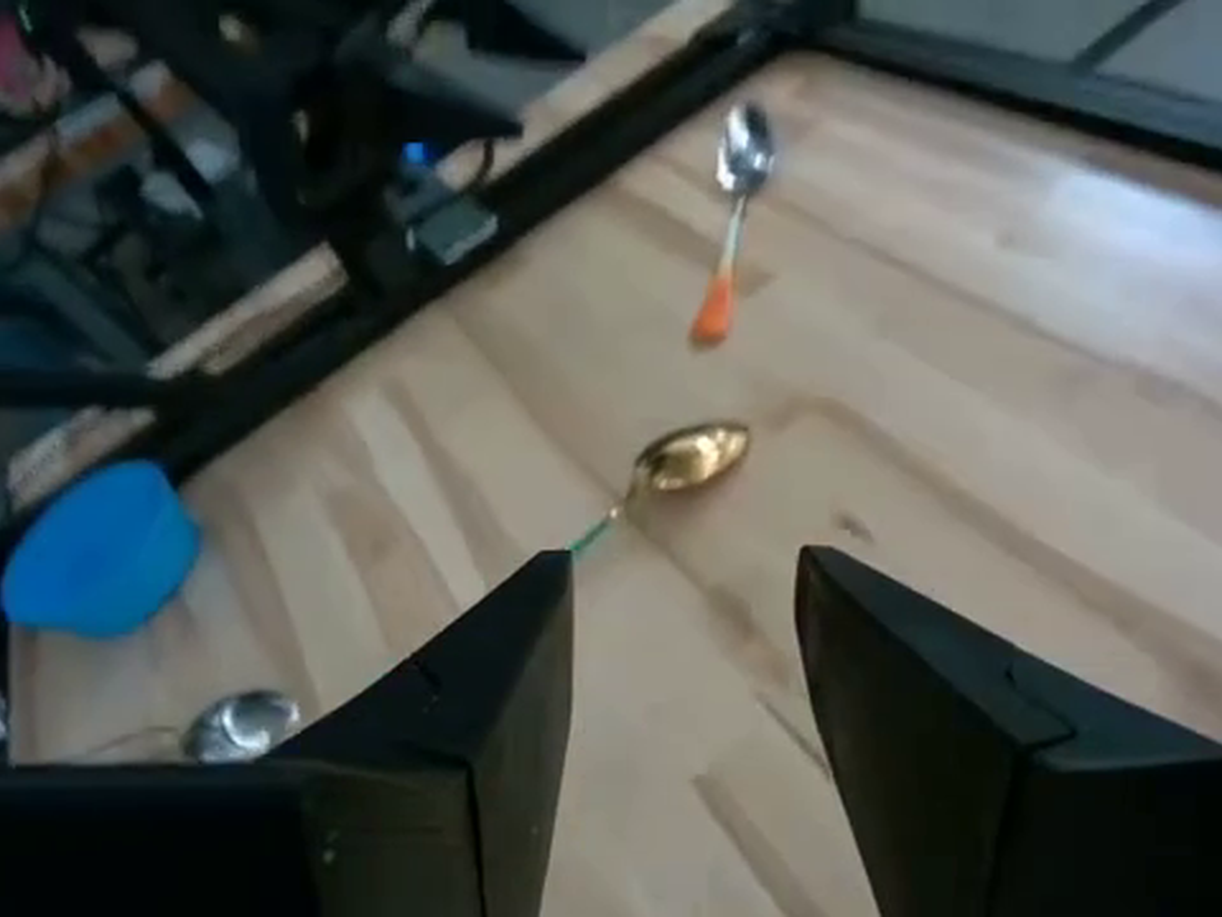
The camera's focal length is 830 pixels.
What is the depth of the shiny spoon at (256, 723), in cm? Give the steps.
Real size ~ 6.4 cm
Opposite edges: (181, 745), (298, 711)
Size in pixels = sqrt((298 - 181)**2 + (745 - 711)**2) = 122 px
Distance from the camera = focal length * real size / size in pixels = 830 * 6.4 / 122 = 43.5 cm
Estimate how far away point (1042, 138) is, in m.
0.496
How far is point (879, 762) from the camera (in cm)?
8.1
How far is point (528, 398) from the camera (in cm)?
52.0
